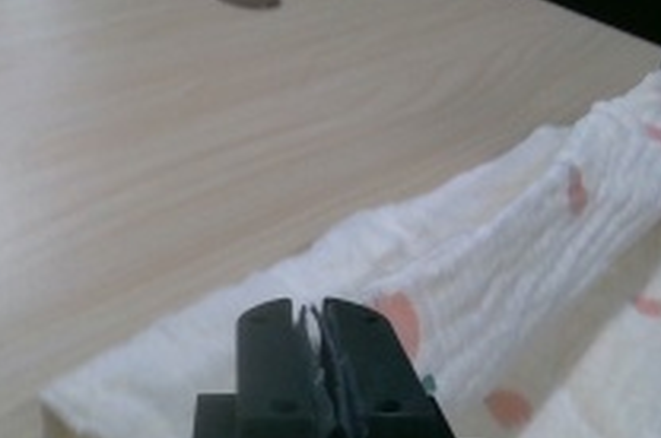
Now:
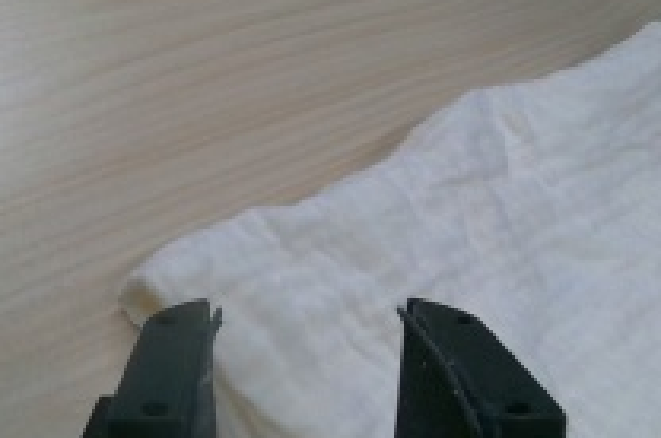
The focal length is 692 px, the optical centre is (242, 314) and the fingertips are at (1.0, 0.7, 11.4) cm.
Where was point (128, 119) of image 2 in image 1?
[63, 266]
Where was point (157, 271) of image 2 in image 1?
[68, 399]
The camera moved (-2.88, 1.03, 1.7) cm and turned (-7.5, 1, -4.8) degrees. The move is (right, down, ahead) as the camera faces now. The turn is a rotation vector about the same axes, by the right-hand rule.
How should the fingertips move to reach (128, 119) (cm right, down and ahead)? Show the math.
Same point in image 1: (63, 266)
Lens distortion: small
Corrected for the turn = (63, 266) rotated by (7.5, -1, 4.8) degrees = (55, 157)
Shift in x = 55 - 128 = -73 px
Pixels from centre = 55 - 242 = -187 px
Depth = (focal length · move right - pixels from centre · move ahead) / shift = (692 · (-2.88) - (-187) · 1.7) / (-73) = (-1992.96 - (-317.9)) / (-73) = -1675.06 / (-73) = 22.9 cm
Right of the camera = (x - centre x) · depth / focal length = (128 - 242) · 22.9 / 692 = -3.8 cm
Down from the camera = (y - centre y) · depth / focal length = (119 - 314) · 22.9 / 692 = -6.5 cm
From the fingertips = (right, down, depth) - fingertips = (-3.8, -6.5, 22.9) - (1.0, 0.7, 11.4) = (-4.8, -7.2, 11.5) cm
Between the fingers? no
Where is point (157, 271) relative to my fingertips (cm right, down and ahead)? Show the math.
Same point in image 1: (68, 399)
Lens distortion: small
Corrected for the turn = (68, 399) rotated by (7.5, -1, 4.8) degrees = (53, 293)
Shift in x = 53 - 157 = -104 px
Pixels from centre = 53 - 242 = -189 px
Depth = (focal length · move right - pixels from centre · move ahead) / shift = (692 · (-2.88) - (-189) · 1.7) / (-104) = (-1992.96 - (-321.3)) / (-104) = -1671.66 / (-104) = 16.1 cm
Right of the camera = (x - centre x) · depth / focal length = (157 - 242) · 16.1 / 692 = -2.0 cm
Down from the camera = (y - centre y) · depth / focal length = (271 - 314) · 16.1 / 692 = -1.0 cm
From the fingertips = (right, down, depth) - fingertips = (-2.0, -1.0, 16.1) - (1.0, 0.7, 11.4) = (-3.0, -1.7, 4.7) cm
Between the fingers? no
